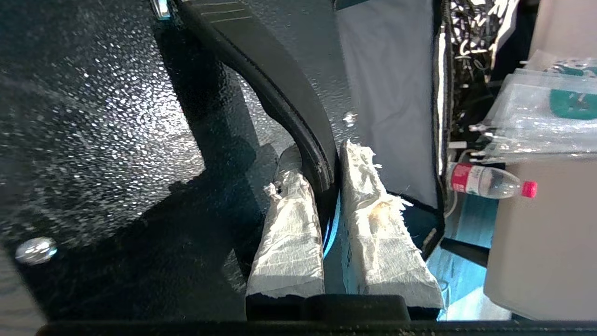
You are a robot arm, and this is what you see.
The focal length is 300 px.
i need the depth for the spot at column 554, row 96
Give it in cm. 53.6 centimeters
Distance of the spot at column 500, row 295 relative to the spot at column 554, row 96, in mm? 523 millimeters
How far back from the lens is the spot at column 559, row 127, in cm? 52.4 centimeters
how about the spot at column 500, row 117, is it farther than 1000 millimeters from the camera no
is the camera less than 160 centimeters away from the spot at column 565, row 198 yes
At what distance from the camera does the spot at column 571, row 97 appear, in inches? 20.8 inches
